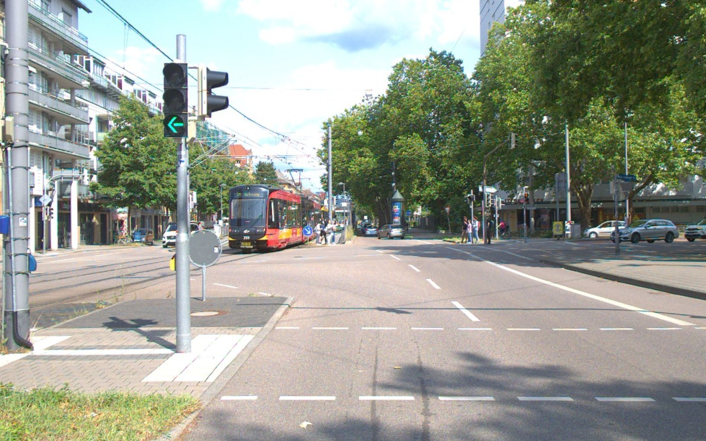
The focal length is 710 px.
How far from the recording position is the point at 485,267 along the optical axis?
2436 cm

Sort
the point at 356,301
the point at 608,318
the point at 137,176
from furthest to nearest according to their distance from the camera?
the point at 137,176 > the point at 356,301 > the point at 608,318

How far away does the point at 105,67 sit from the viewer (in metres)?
75.7

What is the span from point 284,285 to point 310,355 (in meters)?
9.85

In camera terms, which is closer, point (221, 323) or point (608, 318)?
point (221, 323)

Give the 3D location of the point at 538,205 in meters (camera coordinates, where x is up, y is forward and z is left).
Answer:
(1.57, 77.64, -20.44)

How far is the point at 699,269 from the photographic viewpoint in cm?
1946

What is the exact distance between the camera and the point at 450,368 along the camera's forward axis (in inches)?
287

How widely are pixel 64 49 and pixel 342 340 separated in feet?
177

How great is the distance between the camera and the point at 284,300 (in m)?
13.0

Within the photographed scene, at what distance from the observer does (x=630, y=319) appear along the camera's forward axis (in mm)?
11261

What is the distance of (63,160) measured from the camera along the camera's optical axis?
192 feet

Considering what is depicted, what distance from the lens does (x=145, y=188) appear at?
6590 cm

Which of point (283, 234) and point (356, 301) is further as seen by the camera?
point (283, 234)

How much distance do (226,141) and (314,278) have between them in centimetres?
3100

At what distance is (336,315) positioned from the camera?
38.0 feet

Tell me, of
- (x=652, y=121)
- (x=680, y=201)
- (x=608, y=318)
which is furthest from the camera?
(x=680, y=201)

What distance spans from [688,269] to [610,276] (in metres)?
2.12

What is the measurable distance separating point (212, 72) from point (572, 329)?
5958 mm

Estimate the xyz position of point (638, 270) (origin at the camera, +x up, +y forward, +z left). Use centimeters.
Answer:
(-139, 2066, -839)

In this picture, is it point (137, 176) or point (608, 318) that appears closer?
point (608, 318)

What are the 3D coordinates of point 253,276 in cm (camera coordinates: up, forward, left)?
(-155, 2063, 288)

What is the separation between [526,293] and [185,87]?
33.0 feet
